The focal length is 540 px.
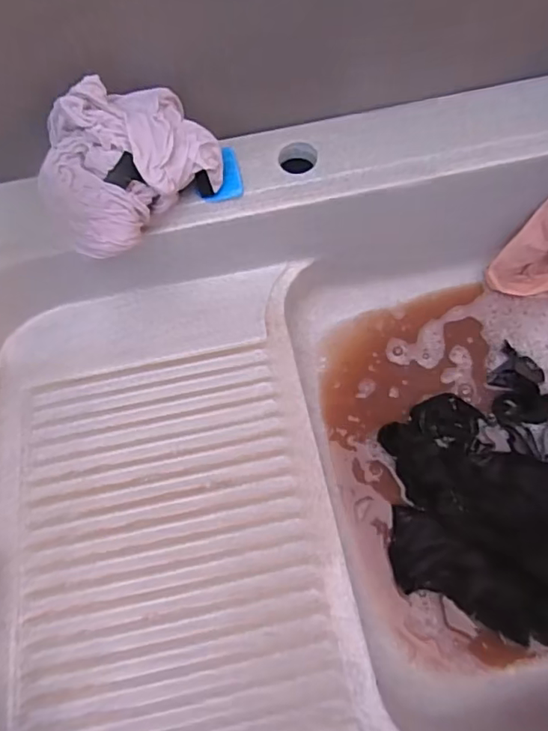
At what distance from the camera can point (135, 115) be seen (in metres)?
0.413

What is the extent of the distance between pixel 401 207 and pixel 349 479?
0.306 metres

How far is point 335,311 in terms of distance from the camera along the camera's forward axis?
0.626m

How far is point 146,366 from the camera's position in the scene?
52.1cm

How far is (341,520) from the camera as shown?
0.549 metres

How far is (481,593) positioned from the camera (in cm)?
50.7

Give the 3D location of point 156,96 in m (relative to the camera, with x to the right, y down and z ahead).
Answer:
(-0.091, -0.209, 0.422)

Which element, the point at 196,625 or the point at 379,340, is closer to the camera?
the point at 196,625

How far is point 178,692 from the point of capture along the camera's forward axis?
0.384m

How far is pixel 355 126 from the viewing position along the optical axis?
0.496 m

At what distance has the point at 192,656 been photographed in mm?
393

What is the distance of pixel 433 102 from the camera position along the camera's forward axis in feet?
1.641

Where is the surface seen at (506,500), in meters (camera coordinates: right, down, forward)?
(0.221, 0.129, 0.518)

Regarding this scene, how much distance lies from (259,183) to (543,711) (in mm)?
531

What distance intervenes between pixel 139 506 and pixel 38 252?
0.269 m

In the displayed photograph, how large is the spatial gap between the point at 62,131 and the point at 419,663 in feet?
1.802

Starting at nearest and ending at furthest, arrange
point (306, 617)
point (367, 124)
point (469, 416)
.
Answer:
1. point (306, 617)
2. point (367, 124)
3. point (469, 416)

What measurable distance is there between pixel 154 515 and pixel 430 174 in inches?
14.92

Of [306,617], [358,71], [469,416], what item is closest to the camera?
[306,617]

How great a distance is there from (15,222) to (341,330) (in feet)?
1.158

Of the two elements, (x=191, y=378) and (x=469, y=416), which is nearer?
(x=191, y=378)

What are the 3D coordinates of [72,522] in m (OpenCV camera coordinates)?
(-0.166, 0.130, 0.449)

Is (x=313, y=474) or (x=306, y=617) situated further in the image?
(x=313, y=474)
